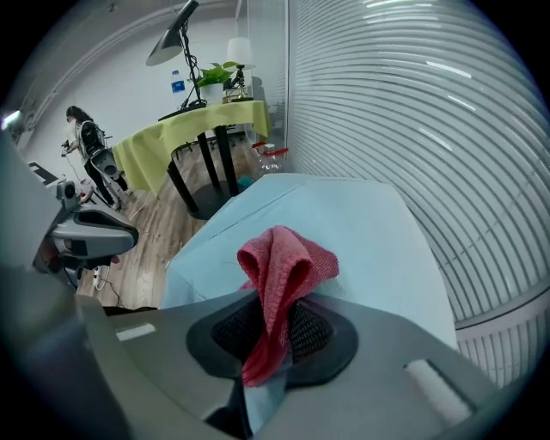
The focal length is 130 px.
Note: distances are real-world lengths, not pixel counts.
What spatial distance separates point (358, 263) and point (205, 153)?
138.6cm

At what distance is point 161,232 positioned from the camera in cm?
93.8

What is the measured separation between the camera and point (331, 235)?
14.8 centimetres

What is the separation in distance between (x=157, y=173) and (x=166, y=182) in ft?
4.73

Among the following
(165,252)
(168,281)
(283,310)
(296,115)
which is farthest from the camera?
(165,252)

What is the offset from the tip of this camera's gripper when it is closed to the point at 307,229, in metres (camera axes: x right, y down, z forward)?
(0.049, -0.040, 0.058)

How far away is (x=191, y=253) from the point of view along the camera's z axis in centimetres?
25.4

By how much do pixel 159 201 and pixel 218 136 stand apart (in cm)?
114.1

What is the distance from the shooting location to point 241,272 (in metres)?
0.17

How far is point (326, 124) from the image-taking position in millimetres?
447

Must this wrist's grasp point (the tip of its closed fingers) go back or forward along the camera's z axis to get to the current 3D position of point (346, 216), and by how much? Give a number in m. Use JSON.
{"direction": "forward", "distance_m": 0.054}

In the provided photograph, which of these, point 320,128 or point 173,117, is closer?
point 173,117

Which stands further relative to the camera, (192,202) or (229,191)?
(229,191)

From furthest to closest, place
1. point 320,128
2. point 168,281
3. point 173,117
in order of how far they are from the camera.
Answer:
point 320,128 > point 173,117 > point 168,281

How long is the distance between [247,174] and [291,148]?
82.9cm

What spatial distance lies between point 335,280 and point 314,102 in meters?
0.69

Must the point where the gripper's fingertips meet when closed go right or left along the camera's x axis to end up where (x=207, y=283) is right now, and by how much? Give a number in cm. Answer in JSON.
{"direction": "left", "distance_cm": 9.8}

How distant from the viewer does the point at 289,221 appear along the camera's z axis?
7.35 inches

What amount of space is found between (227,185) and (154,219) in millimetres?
849

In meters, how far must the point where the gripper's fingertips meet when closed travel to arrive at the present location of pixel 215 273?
0.12

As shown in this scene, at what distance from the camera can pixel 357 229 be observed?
0.485 ft

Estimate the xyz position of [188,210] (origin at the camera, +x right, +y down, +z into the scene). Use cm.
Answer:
(-81.4, -8.5, 109.7)

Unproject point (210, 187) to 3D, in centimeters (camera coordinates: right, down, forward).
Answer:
(-69.5, -35.1, 131.1)

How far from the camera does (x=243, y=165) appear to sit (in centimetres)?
164.8

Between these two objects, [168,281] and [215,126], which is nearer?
[168,281]

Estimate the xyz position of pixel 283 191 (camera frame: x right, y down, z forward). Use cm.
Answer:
(1.6, -5.4, 24.2)

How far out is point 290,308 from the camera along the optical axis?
7.8 cm
